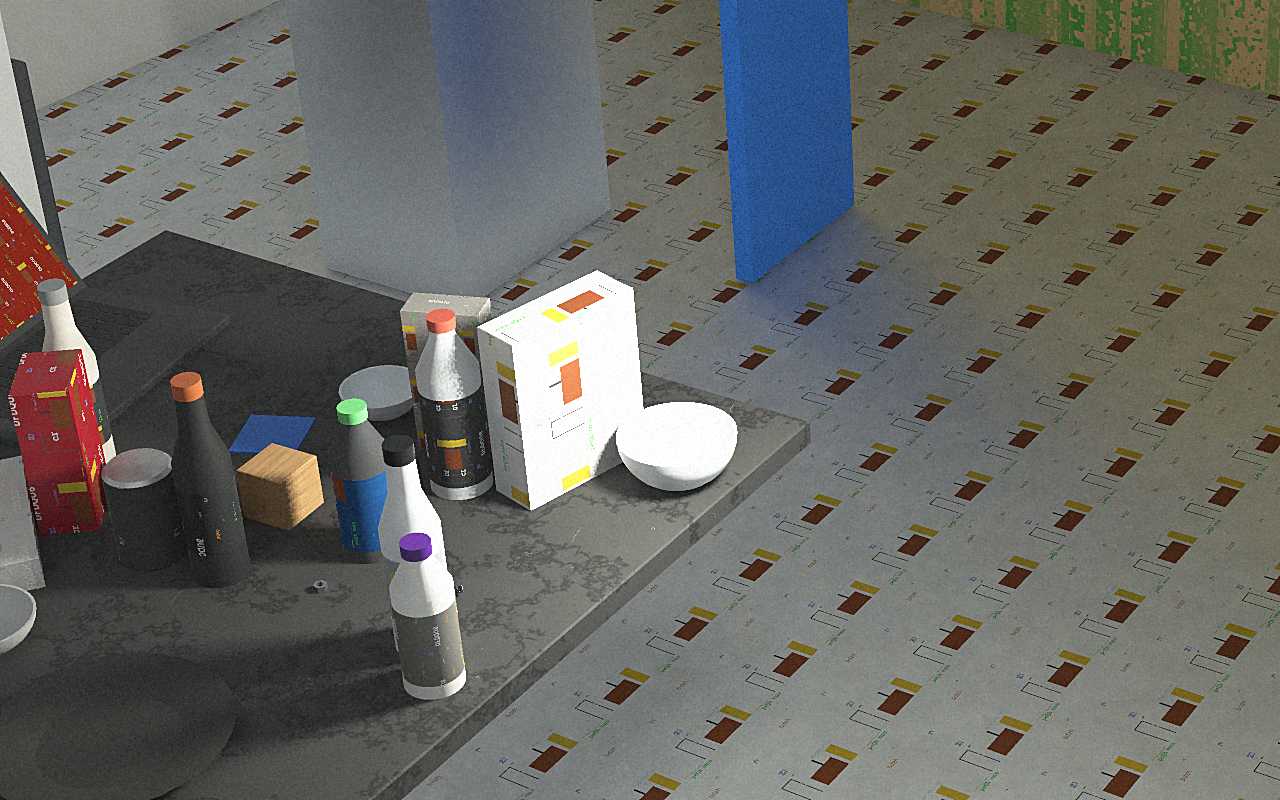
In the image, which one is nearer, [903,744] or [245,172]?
[903,744]

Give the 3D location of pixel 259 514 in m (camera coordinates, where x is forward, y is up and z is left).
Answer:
(2.755, -0.121, 0.404)

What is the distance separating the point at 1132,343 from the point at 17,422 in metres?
2.171

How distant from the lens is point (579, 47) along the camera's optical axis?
464.4cm

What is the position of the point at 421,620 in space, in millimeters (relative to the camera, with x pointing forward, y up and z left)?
(2425, -206, 204)

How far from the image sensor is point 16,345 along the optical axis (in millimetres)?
3112

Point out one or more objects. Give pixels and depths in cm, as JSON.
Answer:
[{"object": "bowl", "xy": [380, 391], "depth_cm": 296.3}, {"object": "box", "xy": [59, 441], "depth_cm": 271.0}]

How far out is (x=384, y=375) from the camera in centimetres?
296.5

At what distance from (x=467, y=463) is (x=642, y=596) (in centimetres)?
107.3

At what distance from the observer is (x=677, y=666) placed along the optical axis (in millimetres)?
3632

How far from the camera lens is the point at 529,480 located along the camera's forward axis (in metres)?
2.723

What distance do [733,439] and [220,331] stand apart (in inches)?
28.82

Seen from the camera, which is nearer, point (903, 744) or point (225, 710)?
point (225, 710)

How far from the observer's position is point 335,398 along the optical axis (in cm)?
297.3

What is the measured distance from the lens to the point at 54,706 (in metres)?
2.494

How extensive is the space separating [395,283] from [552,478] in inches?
76.70

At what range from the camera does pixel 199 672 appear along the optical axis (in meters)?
2.510

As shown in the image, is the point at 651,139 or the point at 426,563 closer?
the point at 426,563
